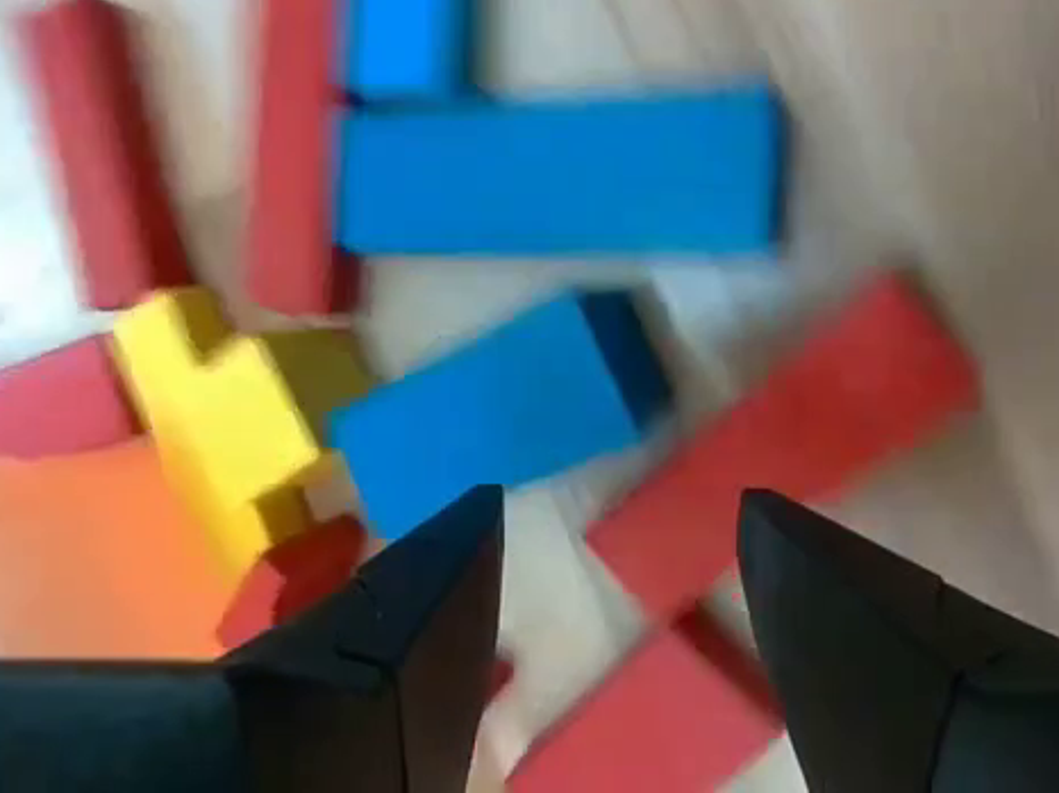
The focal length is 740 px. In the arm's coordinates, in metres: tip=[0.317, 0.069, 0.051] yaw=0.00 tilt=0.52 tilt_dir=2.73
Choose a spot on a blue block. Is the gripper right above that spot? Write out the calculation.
Blue block: at (546, 396)
Where the gripper would land: (690, 471)
Gap right in the image ≈ -0.024 m
Gap up in the image ≈ 0.014 m
Image right, in the arm's axes = (cos(yaw), sin(yaw)) = (cos(0.00), sin(0.00)) = (1.000, 0.000)
Image up, in the arm's axes = (-sin(yaw), cos(yaw)) = (0.000, 1.000)
Move = gap right × image right + gap up × image up = -0.024 × (1.000, 0.000) + 0.014 × (0.000, 1.000) = (-0.024, 0.014) m
Target = tip + move = (0.317, 0.069) + (-0.024, 0.014) = (0.293, 0.083) m
Length of the move = √((-0.024)² + 0.014²) = 0.028 m
Lined up (within 0.02 m)? 0.028 ≥ 0.02, so no
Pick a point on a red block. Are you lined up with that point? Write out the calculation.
Red block: at (876, 382)
Where the gripper would land: (690, 471)
Gap right in the image ≈ 0.031 m
Gap up in the image ≈ 0.018 m
Image right, in the arm's axes = (cos(yaw), sin(yaw)) = (cos(0.00), sin(0.00)) = (1.000, 0.000)
Image up, in the arm's axes = (-sin(yaw), cos(yaw)) = (0.000, 1.000)
Move = gap right × image right + gap up × image up = 0.031 × (1.000, 0.000) + 0.018 × (0.000, 1.000) = (0.031, 0.018) m
Target = tip + move = (0.317, 0.069) + (0.031, 0.018) = (0.348, 0.087) m
Length of the move = √(0.031² + 0.018²) = 0.036 m
Lined up (within 0.02 m)? 0.036 ≥ 0.02, so no
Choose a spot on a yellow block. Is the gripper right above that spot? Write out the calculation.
Yellow block: at (235, 394)
Where the gripper would land: (690, 471)
Gap right in the image ≈ -0.093 m
Gap up in the image ≈ 0.012 m
Image right, in the arm's axes = (cos(yaw), sin(yaw)) = (cos(0.00), sin(0.00)) = (1.000, 0.000)
Image up, in the arm's axes = (-sin(yaw), cos(yaw)) = (0.000, 1.000)
Move = gap right × image right + gap up × image up = -0.093 × (1.000, 0.000) + 0.012 × (0.000, 1.000) = (-0.093, 0.012) m
Target = tip + move = (0.317, 0.069) + (-0.093, 0.012) = (0.224, 0.081) m
Length of the move = √((-0.093)² + 0.012²) = 0.094 m
Lined up (within 0.02 m)? 0.094 ≥ 0.02, so no
